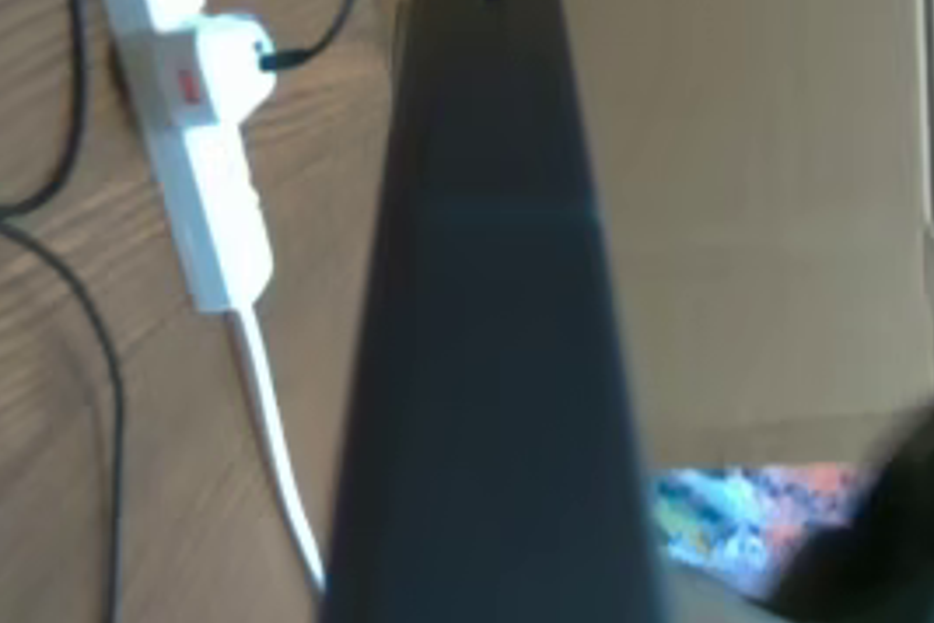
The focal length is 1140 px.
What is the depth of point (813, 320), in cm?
98.3
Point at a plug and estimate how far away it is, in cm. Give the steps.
Pixel: (194, 54)
Edges: (141, 122), (275, 82)
Span in pixels = √((275 − 141)² + (122 − 82)²) = 140 px
Physical span ≈ 6.8 cm
Depth = focal length × physical span ÷ span in pixels = 1140 × 6.8 ÷ 140 = 55.4 cm
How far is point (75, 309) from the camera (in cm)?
50.1
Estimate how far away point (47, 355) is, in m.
0.479
